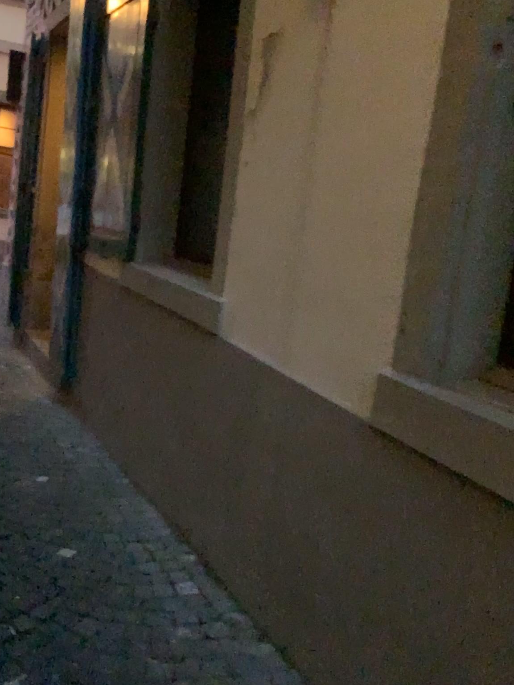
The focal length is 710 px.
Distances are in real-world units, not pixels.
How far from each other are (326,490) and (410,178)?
0.93 m

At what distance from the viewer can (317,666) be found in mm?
2160

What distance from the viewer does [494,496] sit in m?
1.58

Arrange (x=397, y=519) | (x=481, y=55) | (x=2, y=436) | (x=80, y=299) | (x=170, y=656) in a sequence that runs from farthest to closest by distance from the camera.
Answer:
(x=80, y=299), (x=2, y=436), (x=170, y=656), (x=397, y=519), (x=481, y=55)

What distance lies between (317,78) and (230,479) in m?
1.46

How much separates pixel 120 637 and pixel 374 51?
197 cm

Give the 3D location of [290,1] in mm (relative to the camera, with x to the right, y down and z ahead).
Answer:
(117, -1196, 2465)

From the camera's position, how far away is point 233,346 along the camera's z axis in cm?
274

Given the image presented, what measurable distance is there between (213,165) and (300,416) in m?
1.88

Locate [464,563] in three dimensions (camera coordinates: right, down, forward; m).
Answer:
(0.47, 0.50, 1.64)

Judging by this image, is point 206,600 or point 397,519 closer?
point 397,519

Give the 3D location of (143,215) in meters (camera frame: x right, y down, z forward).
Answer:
(-0.61, -0.68, 3.82)

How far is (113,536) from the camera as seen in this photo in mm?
3002

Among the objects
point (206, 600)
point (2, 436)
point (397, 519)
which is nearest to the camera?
point (397, 519)

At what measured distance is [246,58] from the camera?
268 centimetres

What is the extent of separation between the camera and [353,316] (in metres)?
2.09

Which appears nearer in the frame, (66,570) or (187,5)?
(66,570)

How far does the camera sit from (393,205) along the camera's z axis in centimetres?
194

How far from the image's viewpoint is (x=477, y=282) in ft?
5.75

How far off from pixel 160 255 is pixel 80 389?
1.39 metres

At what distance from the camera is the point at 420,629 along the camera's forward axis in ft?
5.78

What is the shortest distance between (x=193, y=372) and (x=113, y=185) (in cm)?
162

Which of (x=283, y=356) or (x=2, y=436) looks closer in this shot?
(x=283, y=356)
